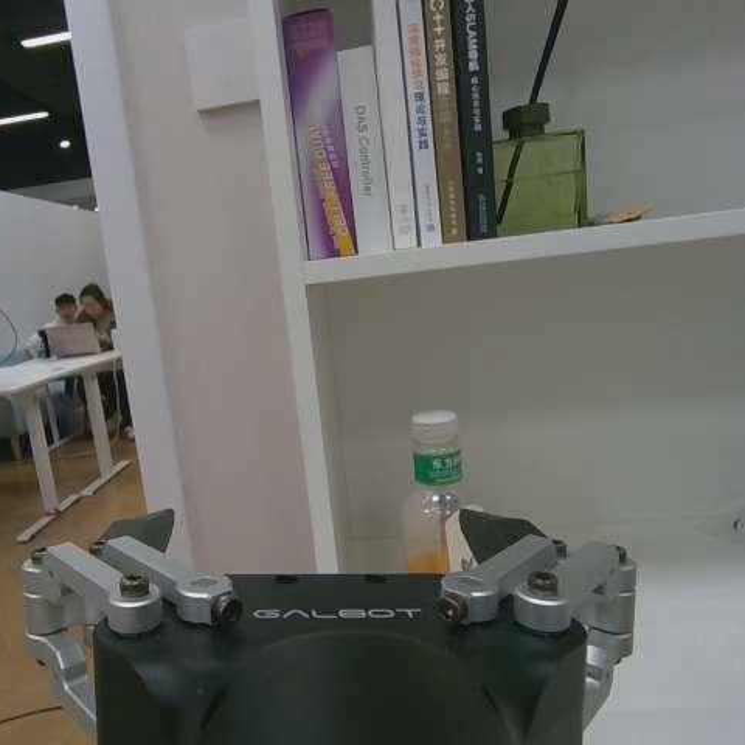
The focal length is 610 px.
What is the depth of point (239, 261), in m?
0.737
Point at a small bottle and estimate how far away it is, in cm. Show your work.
Pixel: (433, 500)
Edge pixels: (415, 490), (458, 495)
Span in pixels = sqrt((458 - 415)^2 + (495 - 490)^2) = 43 px
Actual span: about 3.6 cm
Distance = focal length * actual span / span in pixels = 610 * 3.6 / 43 = 51.1 cm
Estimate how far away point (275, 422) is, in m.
0.769
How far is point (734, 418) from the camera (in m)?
0.691
